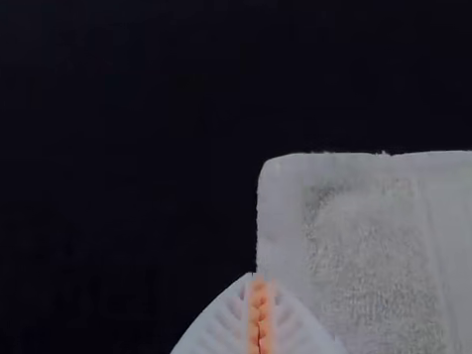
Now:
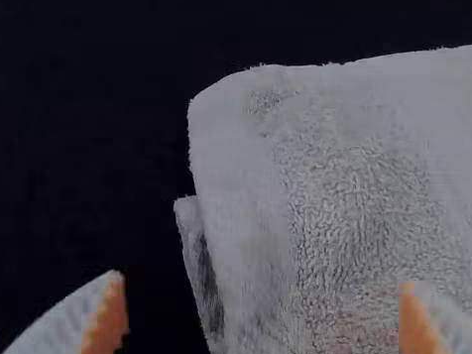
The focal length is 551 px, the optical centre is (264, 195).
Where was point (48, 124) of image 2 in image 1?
out of view
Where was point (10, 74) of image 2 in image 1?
out of view
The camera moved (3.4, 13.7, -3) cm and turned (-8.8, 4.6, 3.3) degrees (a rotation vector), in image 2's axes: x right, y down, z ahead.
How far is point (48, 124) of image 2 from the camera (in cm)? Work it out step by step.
Match in image 1: out of view, so can't triangulate
Depth by eye ≈ 18.0 cm
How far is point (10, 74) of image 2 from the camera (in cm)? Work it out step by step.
Match in image 1: out of view, so can't triangulate
Depth by eye ≈ 19.0 cm
